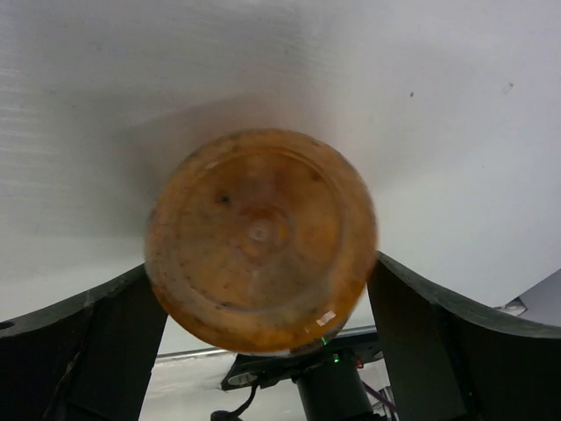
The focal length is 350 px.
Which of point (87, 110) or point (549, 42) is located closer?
point (87, 110)

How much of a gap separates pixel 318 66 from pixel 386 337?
95mm

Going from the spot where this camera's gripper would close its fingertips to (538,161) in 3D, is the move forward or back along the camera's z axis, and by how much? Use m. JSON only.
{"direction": "forward", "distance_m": 0.048}

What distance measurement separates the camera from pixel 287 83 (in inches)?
4.55

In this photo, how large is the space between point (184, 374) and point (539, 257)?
350 mm

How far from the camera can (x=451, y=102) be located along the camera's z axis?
143mm

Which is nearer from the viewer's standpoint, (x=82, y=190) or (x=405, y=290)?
(x=405, y=290)

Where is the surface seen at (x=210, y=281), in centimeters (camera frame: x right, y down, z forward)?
(-2.1, 2.0, 10.4)

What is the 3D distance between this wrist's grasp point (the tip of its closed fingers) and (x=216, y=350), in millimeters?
168

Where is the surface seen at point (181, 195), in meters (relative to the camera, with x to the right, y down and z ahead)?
(-0.030, -0.005, 0.104)

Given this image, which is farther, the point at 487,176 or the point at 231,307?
the point at 487,176

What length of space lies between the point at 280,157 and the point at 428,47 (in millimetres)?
68

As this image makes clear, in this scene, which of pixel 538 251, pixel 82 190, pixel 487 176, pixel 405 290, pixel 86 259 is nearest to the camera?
pixel 405 290

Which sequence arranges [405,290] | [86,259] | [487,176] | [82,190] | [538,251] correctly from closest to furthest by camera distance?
[405,290] → [82,190] → [86,259] → [487,176] → [538,251]

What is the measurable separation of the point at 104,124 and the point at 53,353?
0.227 ft

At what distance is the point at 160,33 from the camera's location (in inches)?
3.68

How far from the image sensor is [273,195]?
0.107 meters

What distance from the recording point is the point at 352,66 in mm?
117

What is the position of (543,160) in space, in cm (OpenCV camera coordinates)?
(15.0, -3.0, 19.7)

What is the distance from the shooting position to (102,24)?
0.289 feet

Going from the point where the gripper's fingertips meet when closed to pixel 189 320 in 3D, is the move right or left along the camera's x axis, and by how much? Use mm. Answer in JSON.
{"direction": "left", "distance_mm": 21}

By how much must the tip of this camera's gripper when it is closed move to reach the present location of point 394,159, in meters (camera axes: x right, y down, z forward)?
(0.057, -0.044, 0.011)

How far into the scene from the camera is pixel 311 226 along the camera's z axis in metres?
0.108

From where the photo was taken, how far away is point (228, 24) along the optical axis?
0.317 feet

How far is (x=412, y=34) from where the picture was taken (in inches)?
4.52

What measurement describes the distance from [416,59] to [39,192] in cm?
14.1

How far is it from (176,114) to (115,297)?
0.059 meters
